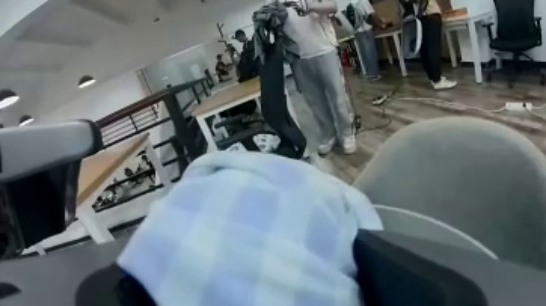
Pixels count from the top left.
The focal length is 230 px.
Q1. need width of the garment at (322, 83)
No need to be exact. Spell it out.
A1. Thirty-three centimetres

